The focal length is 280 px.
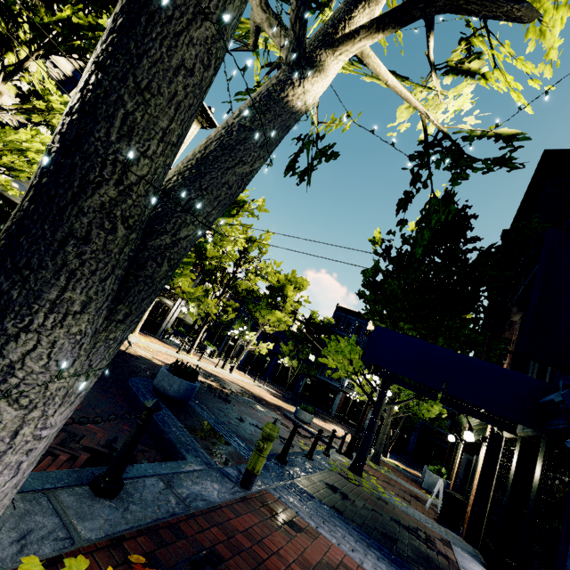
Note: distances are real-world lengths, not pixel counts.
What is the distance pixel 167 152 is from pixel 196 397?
9.27 metres

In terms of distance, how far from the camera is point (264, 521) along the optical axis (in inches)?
145

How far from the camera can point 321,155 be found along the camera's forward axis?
18.7ft

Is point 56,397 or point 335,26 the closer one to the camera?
point 56,397

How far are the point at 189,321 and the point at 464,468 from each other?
22.0 m

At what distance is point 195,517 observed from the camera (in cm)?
304

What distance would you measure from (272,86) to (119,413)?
547 centimetres

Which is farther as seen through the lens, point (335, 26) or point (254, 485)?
point (254, 485)

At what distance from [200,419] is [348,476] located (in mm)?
4952

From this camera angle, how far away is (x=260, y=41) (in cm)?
477

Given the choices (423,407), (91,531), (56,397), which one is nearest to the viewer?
(56,397)

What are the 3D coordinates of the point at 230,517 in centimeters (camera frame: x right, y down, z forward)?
(-65, 275, 337)

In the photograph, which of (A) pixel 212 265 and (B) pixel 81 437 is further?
(A) pixel 212 265

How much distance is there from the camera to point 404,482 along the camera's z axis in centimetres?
1265

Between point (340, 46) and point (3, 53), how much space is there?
11821mm

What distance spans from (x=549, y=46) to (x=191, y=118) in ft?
17.2

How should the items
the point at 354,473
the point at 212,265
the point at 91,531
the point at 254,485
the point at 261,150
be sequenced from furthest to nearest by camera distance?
the point at 212,265, the point at 354,473, the point at 254,485, the point at 91,531, the point at 261,150

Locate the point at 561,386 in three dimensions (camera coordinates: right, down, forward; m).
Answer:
(4.54, 1.66, 4.68)

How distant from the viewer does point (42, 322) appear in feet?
2.99

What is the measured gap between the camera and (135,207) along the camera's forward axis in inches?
40.8

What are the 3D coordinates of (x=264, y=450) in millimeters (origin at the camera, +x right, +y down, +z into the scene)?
(-306, 2523, 4352)

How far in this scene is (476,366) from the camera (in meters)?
6.70

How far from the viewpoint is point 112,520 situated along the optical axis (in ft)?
7.92
